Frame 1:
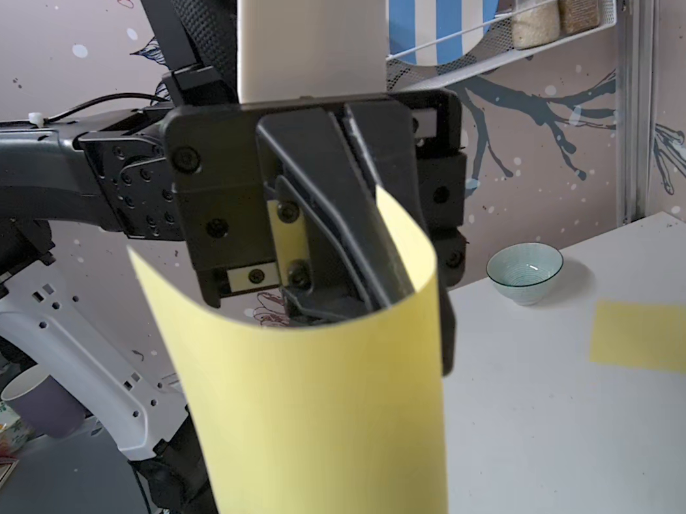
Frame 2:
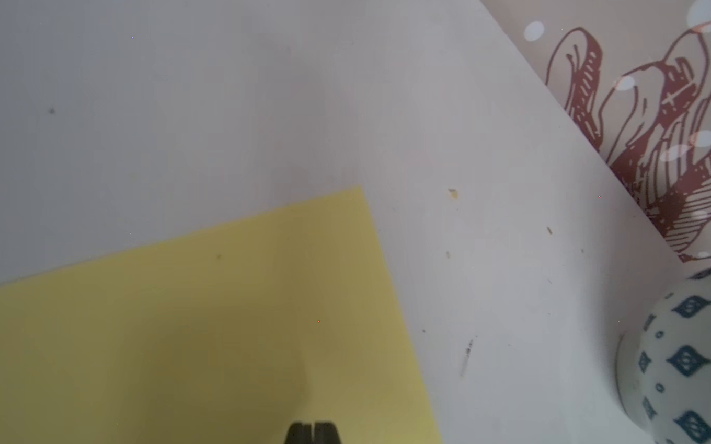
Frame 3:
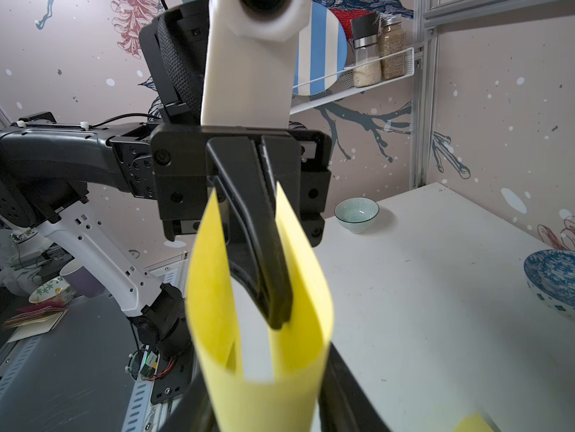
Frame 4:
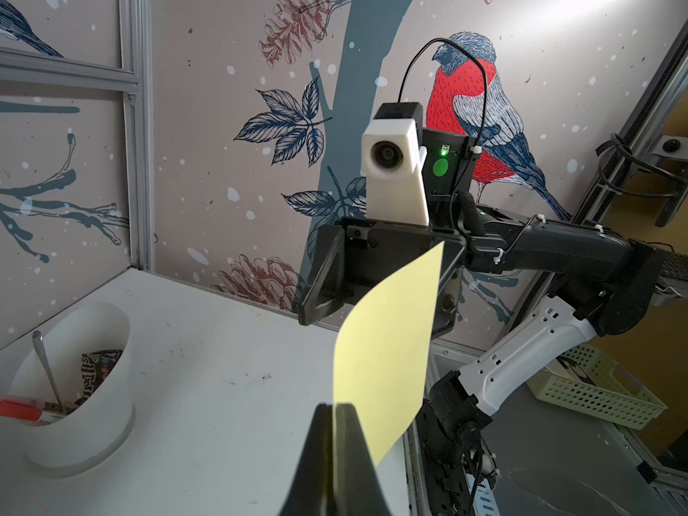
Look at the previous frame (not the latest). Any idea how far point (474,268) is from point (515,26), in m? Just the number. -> 0.435
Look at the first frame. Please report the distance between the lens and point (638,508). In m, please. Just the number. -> 0.372
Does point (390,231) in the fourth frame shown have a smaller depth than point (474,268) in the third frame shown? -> Yes.
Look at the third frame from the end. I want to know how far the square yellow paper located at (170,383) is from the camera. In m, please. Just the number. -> 0.087
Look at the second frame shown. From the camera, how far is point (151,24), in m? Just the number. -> 0.102
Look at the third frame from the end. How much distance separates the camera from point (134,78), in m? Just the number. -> 0.097
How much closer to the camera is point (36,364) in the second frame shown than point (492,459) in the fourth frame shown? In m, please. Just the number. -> 0.473
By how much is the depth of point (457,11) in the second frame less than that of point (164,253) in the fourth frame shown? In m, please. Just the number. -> 0.615
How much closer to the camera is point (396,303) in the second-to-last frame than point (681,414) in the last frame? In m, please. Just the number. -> 0.480
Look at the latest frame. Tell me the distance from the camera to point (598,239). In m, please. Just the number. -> 0.349
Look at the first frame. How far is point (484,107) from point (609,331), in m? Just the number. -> 0.378
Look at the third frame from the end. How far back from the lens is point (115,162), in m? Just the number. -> 0.090
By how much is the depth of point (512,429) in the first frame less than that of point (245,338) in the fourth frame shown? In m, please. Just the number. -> 0.160
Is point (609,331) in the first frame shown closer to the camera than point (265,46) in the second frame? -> No.
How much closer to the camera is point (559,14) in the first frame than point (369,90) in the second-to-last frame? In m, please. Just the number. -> 0.107
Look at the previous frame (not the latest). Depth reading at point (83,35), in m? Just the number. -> 0.485
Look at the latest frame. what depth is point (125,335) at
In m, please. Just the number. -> 0.378
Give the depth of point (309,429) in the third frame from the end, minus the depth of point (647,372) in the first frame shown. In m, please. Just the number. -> -0.389
